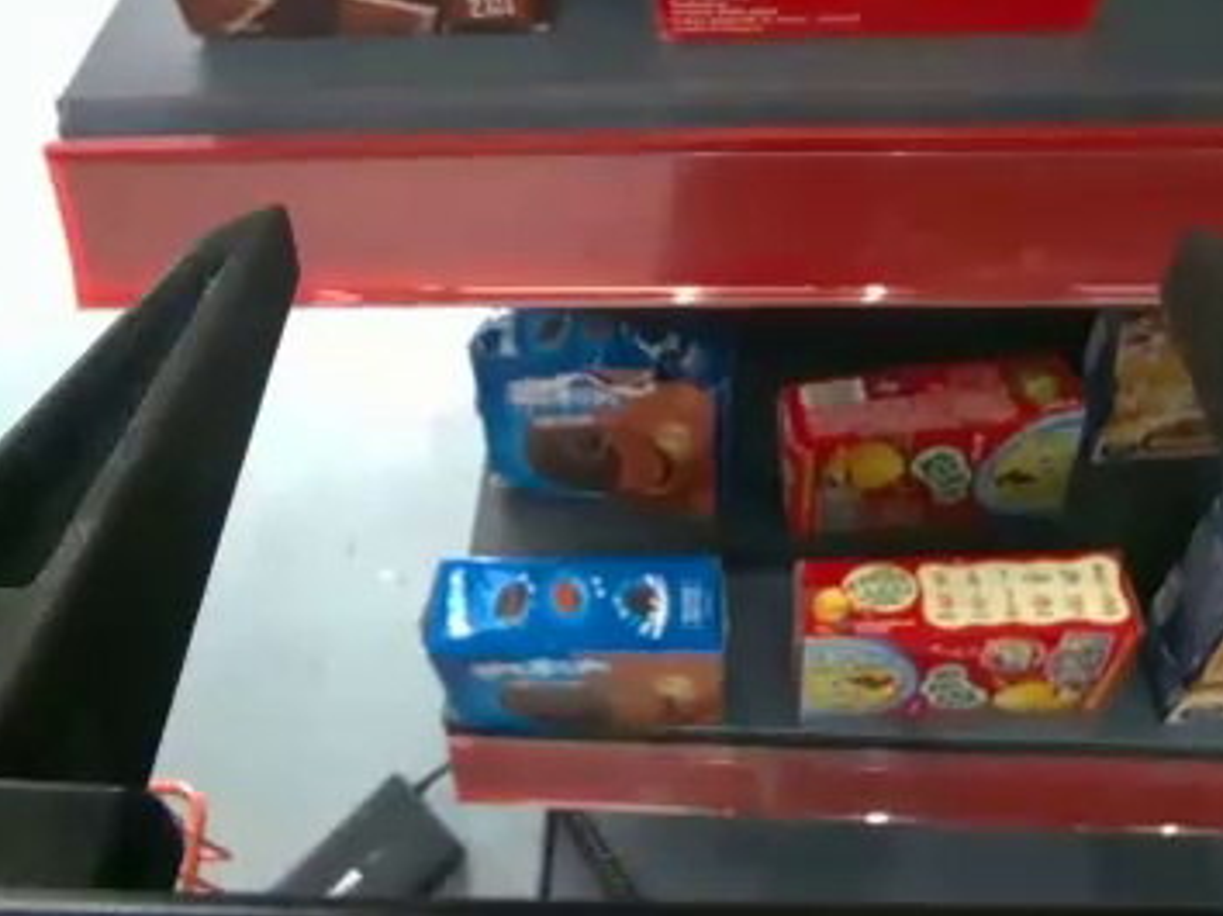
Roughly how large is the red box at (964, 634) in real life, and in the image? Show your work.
True size ≈ 14.6 cm
Endpoints: (803, 639), (1138, 630)
Size in pixels = sqrt((1138 - 803)^2 + (639 - 630)^2) = 335 px
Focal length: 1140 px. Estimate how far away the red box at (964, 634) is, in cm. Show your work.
Distance from the camera = focal length * true size / size in pixels = 1140 * 14.6 / 335 = 49.7 cm
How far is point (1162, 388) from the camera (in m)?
0.588
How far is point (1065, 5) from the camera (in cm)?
23.6
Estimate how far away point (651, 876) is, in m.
0.882
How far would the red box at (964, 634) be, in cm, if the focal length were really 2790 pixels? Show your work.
Distance from the camera = focal length * true size / size in pixels = 2790 * 14.6 / 335 = 121.6 cm
